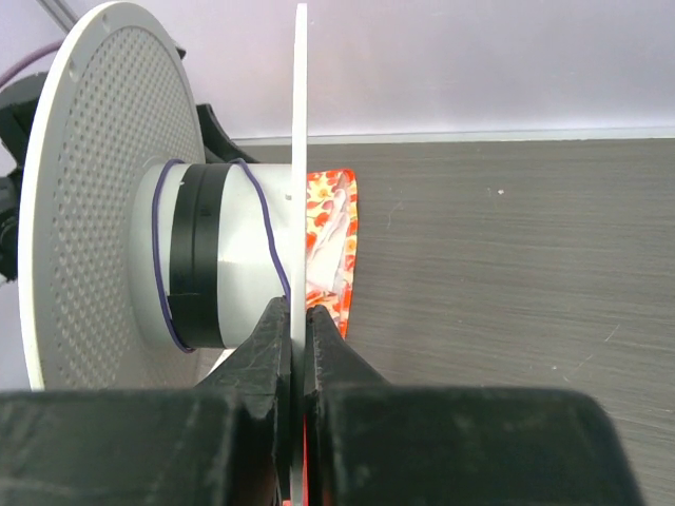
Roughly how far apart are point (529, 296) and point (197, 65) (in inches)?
28.35

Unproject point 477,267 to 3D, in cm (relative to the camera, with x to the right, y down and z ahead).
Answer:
(20.1, 2.1, 67.0)

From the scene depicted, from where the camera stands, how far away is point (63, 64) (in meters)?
0.114

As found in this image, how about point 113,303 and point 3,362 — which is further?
point 3,362

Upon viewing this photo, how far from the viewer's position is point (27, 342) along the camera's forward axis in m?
0.100

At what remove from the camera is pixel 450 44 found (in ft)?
2.250

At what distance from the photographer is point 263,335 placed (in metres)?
0.109

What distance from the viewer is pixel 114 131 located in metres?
0.140

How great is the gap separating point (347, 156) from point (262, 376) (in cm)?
81.2

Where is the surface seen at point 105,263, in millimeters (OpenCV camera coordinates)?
(-71, 3, 135)

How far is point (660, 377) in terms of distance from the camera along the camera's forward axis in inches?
20.84

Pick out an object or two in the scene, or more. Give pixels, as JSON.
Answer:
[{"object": "flange", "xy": [300, 128]}]

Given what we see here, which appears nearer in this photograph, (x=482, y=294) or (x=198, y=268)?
(x=198, y=268)

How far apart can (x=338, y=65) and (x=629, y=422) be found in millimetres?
653

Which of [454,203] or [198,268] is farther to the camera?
[454,203]

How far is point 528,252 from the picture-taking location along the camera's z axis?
2.155 feet

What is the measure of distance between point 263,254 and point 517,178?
65.7 centimetres

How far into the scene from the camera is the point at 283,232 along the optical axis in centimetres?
15.7
